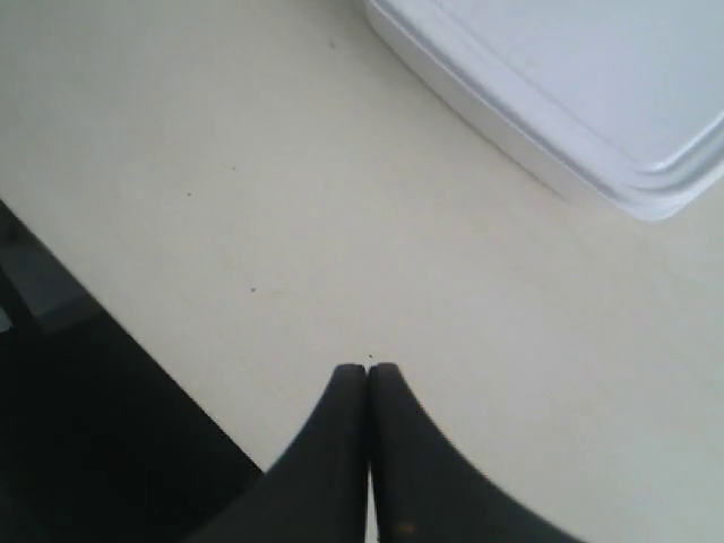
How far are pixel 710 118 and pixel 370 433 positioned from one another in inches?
7.75

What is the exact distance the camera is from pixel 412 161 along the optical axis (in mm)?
294

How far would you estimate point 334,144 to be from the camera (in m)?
0.300

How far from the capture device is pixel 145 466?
316 mm

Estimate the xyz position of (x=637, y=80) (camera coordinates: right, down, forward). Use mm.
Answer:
(110, -67, 223)

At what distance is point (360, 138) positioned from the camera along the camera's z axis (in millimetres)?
299

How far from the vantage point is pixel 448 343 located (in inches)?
11.05

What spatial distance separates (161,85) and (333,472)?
29.3 cm

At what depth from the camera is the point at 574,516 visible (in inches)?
10.43

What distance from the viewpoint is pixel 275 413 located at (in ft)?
0.948

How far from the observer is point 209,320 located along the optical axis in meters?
0.299

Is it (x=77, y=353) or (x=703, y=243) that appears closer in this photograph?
(x=703, y=243)

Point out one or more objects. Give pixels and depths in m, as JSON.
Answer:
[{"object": "dark drop", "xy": [68, 396], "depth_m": 0.326}, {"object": "container", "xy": [588, 92], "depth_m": 0.222}]

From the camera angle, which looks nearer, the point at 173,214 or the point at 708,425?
the point at 708,425

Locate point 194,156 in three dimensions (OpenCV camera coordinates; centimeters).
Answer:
(-9.2, -5.2, 31.1)

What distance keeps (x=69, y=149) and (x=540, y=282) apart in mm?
269

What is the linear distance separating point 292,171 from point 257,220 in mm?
32

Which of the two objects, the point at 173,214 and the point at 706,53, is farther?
the point at 173,214
